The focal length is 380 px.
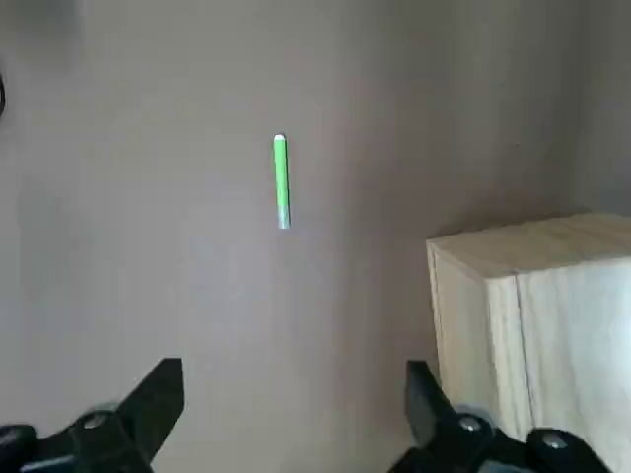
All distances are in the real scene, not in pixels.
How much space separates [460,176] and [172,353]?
0.518 m

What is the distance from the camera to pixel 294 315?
1.946ft

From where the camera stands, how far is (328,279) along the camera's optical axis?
0.583 metres

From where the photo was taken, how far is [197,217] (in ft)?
1.850

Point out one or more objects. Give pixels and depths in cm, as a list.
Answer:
- wooden cabinet [537,315]: 37.2 cm
- green stick [281,181]: 55.5 cm

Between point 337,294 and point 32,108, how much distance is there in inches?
20.14

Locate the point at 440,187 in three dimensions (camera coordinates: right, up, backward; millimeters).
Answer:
(180, 80, -559)

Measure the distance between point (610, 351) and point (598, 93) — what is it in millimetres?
371

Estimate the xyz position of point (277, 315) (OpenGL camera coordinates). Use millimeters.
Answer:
(-61, -114, -593)

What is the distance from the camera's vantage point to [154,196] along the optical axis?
558 mm

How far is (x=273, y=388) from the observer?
2.018 ft

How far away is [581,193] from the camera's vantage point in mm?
563

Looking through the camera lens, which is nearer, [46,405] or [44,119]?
[44,119]

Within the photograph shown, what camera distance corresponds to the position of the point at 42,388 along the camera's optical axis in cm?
61.0

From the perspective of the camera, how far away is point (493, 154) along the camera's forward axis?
55.1 cm

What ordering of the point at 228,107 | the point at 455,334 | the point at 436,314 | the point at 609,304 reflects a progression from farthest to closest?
the point at 436,314 > the point at 228,107 > the point at 455,334 > the point at 609,304

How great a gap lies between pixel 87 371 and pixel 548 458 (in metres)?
0.688

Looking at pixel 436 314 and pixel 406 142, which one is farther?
pixel 436 314
